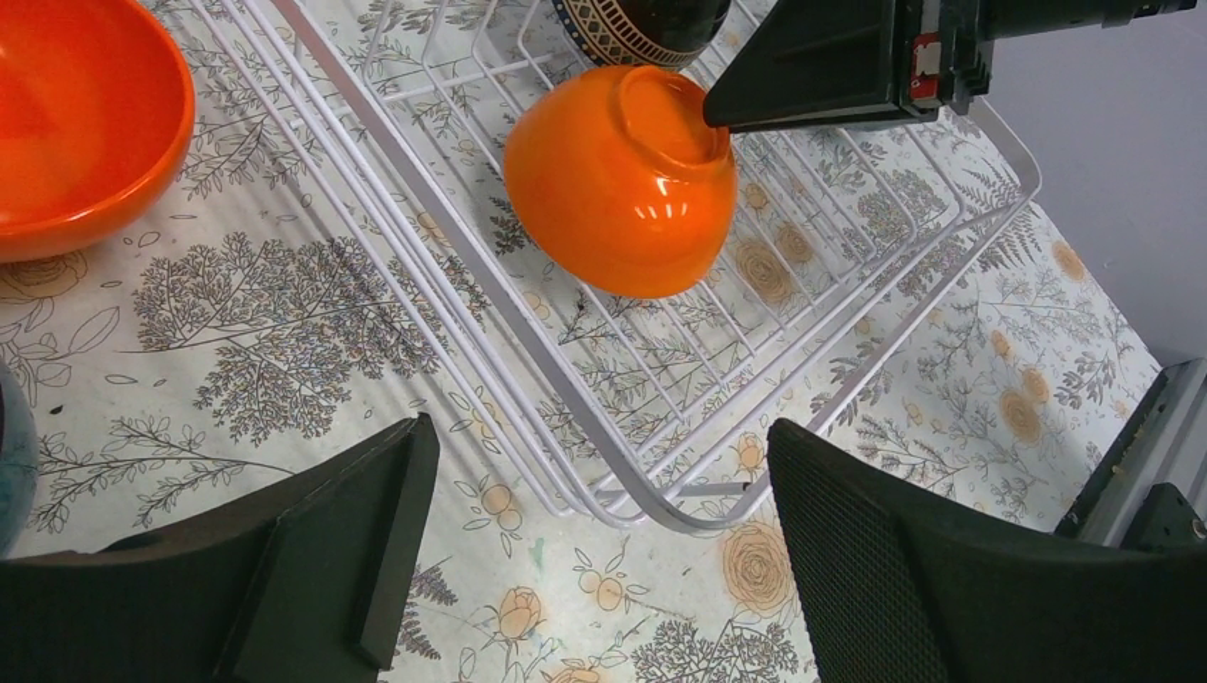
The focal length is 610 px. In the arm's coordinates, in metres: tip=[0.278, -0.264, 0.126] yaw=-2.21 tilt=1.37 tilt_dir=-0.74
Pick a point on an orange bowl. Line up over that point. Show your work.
Orange bowl: at (618, 164)
Going straight down, the gripper lands at: (589, 431)
Offset right in the picture: about 0.024 m
Offset up in the picture: about 0.125 m
Picture right, in the arm's axes = (cos(yaw), sin(yaw)) = (cos(-2.21), sin(-2.21)) = (-0.597, -0.803)
Picture up, in the arm's axes = (-sin(yaw), cos(yaw)) = (0.803, -0.597)
Move = offset right * picture right + offset up * picture up = 0.024 * (-0.597, -0.803) + 0.125 * (0.803, -0.597) = (0.086, -0.094) m
Goal = tip + move = (0.278, -0.264) + (0.086, -0.094) = (0.364, -0.358) m
Length of the move = sqrt(0.086^2 + (-0.094)^2) = 0.127 m
Lined up already (within 0.02 m)? 0.127 >= 0.02, so no
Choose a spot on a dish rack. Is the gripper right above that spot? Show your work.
Dish rack: at (752, 330)
Going straight down, the gripper lands at: (589, 431)
Offset right in the picture: about 0.144 m
Offset up in the picture: about 0.115 m
Picture right, in the arm's axes = (cos(yaw), sin(yaw)) = (cos(-2.21), sin(-2.21)) = (-0.597, -0.803)
Picture up, in the arm's axes = (-sin(yaw), cos(yaw)) = (0.803, -0.597)
Move = offset right * picture right + offset up * picture up = 0.144 * (-0.597, -0.803) + 0.115 * (0.803, -0.597) = (0.006, -0.184) m
Goal = tip + move = (0.278, -0.264) + (0.006, -0.184) = (0.284, -0.448) m
Length of the move = sqrt(0.006^2 + (-0.184)^2) = 0.184 m
Lined up (within 0.02 m)? 0.184 >= 0.02, so no
